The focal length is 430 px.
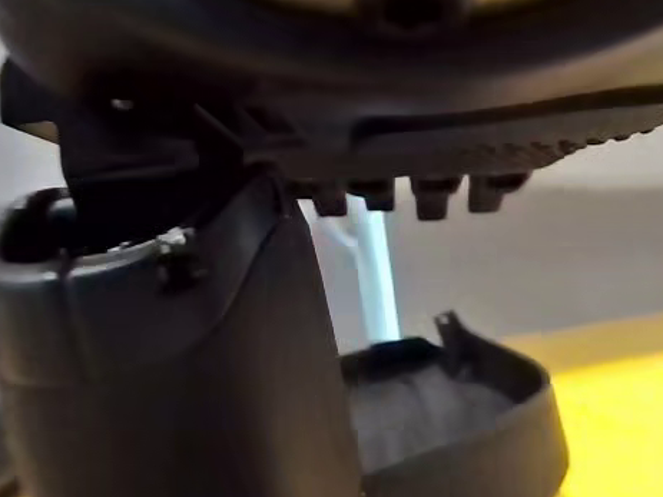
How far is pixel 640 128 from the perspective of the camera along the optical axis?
0.215 ft

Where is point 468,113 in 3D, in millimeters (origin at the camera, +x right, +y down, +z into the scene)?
(20, -19, 60)

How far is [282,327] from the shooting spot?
0.06 metres

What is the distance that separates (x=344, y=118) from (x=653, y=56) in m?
0.04

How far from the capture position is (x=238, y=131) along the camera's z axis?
0.06 metres

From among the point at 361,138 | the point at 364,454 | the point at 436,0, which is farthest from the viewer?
the point at 364,454

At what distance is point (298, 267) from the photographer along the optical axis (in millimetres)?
63

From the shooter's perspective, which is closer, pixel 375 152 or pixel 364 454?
pixel 375 152

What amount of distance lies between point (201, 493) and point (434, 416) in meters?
0.14

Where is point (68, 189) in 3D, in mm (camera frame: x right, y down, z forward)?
(-34, -8, 59)

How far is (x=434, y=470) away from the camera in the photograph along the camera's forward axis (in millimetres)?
94

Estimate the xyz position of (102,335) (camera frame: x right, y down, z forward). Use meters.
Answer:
(-0.022, 0.008, 0.044)

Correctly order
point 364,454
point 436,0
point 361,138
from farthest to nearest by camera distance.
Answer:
point 364,454 > point 361,138 > point 436,0

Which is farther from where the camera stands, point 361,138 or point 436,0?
point 361,138

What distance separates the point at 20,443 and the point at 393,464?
6.6cm

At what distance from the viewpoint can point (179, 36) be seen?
0.163 ft

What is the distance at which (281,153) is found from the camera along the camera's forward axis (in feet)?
0.23

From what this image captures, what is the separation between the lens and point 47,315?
44mm

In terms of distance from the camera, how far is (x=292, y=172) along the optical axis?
7.4 cm

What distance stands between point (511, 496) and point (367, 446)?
2.59 inches

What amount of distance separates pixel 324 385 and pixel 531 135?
5.0cm

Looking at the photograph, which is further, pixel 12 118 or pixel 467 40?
pixel 12 118

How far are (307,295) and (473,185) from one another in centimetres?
5.1
